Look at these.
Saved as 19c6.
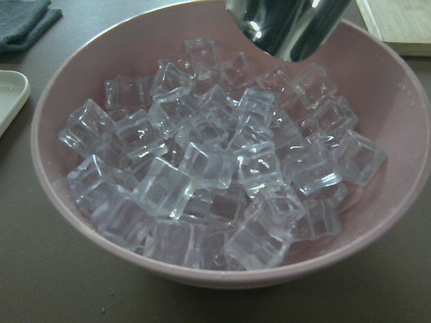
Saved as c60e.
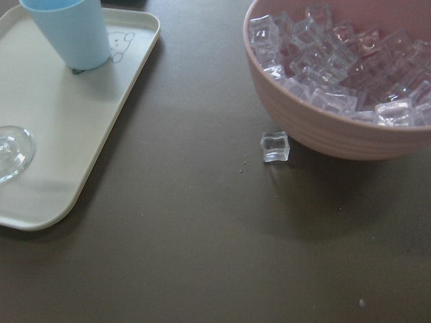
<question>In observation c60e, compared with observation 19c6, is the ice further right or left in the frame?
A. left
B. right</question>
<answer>B</answer>
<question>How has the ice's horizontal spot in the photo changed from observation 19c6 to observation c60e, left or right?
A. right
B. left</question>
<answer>A</answer>
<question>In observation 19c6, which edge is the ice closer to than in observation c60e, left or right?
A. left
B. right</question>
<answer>A</answer>
